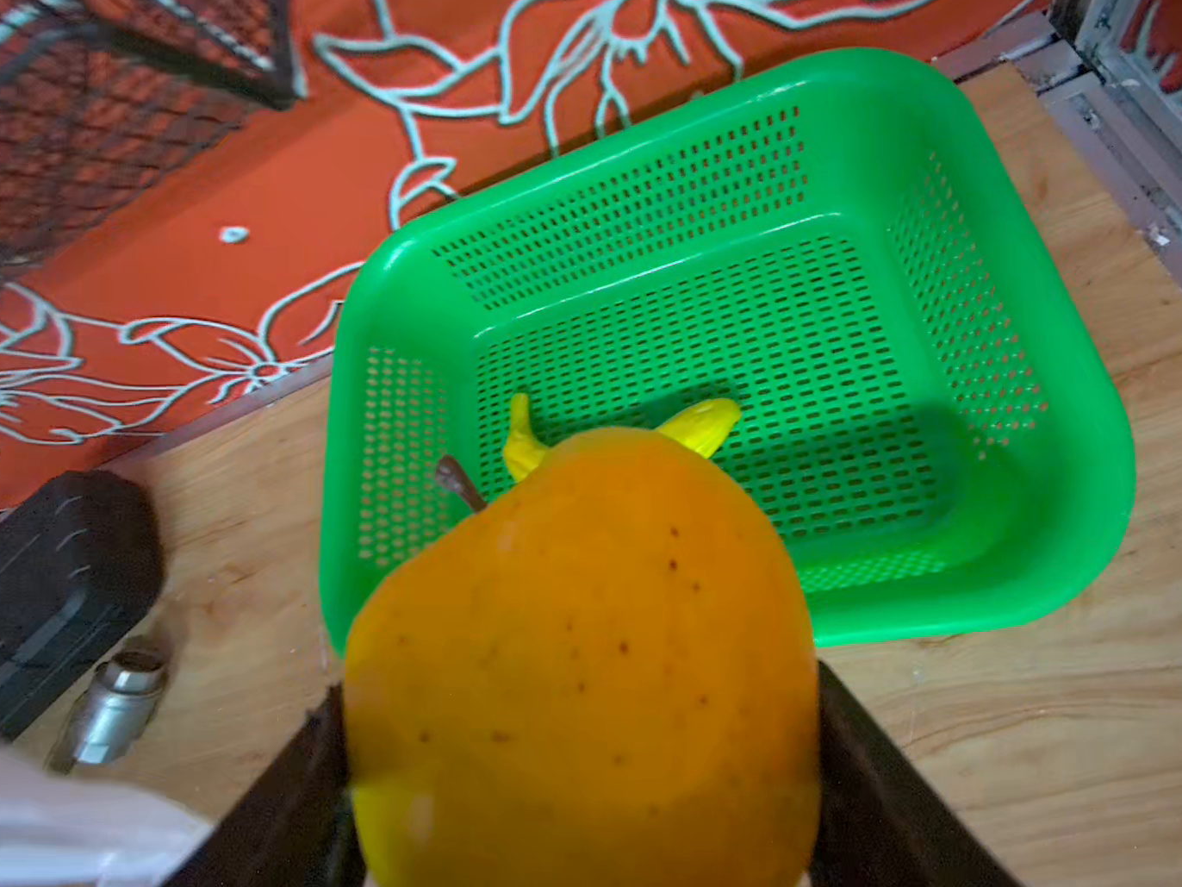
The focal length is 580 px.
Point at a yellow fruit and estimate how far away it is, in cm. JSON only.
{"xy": [581, 683], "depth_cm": 7.0}
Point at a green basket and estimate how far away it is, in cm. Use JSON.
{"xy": [788, 249], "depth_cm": 38.3}
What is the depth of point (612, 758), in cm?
6.8
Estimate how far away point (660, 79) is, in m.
0.377
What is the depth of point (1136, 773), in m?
0.246
